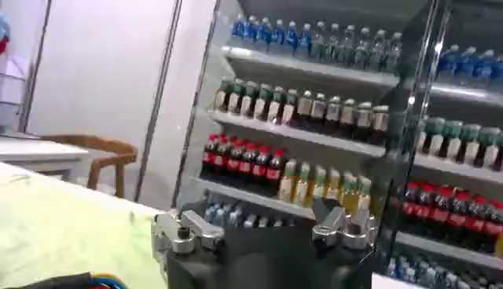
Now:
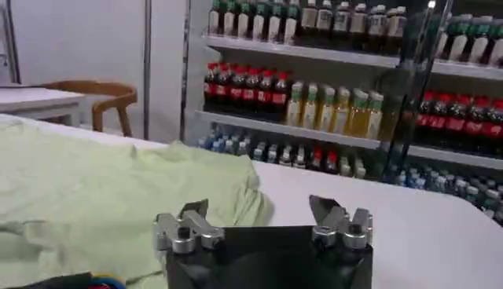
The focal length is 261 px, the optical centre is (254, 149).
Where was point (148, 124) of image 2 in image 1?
[141, 185]
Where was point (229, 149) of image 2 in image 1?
[220, 219]
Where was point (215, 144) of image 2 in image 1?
[207, 211]
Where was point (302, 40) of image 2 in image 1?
[298, 124]
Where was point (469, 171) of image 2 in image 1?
[460, 265]
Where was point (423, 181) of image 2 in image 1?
[413, 271]
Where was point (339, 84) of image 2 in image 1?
[330, 166]
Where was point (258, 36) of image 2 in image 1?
[258, 116]
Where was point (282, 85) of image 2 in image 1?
[277, 162]
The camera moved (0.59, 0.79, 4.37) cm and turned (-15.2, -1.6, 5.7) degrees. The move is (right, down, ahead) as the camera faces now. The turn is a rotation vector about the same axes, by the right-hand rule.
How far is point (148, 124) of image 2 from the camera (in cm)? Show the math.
Match in image 1: (141, 185)
Lens distortion: small
Without the rotation = (141, 185) rotated by (15.2, 1.6, -5.7) degrees = (151, 126)
Parallax in x = 151 - 148 = 3 px, too small to triangulate
Depth by eye ≈ 206.0 cm
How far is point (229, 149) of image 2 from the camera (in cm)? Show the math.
Match in image 1: (220, 219)
Lens distortion: small
Without the rotation = (220, 219) rotated by (15.2, 1.6, -5.7) degrees = (232, 151)
Parallax in x = 232 - 229 = 3 px, too small to triangulate
Depth by eye ≈ 132.5 cm
